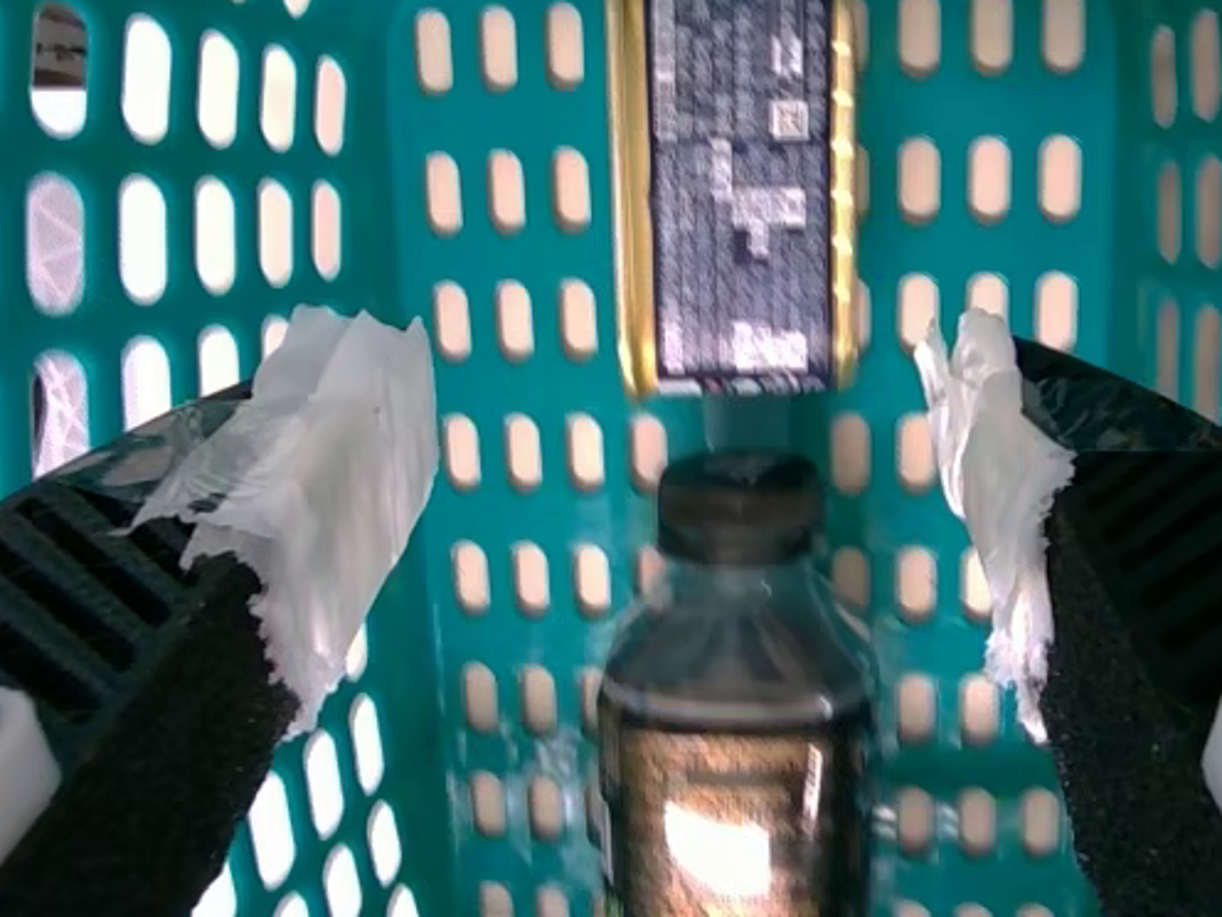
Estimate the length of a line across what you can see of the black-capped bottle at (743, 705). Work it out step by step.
Actual size ≈ 6.0 cm
Edges: (596, 703), (869, 707)
Apparent size = √((869 - 596)² + (707 - 703)²) = 273 px
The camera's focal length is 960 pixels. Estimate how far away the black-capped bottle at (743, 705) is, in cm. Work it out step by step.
Depth = focal length · actual size / apparent size = 960 · 6.0 / 273 = 21.1 cm
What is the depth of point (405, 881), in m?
0.269
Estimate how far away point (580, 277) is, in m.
0.256
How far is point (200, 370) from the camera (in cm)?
19.0
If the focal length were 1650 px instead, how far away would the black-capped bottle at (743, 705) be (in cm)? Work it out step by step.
Depth = focal length · actual size / apparent size = 1650 · 6.0 / 273 = 36.3 cm
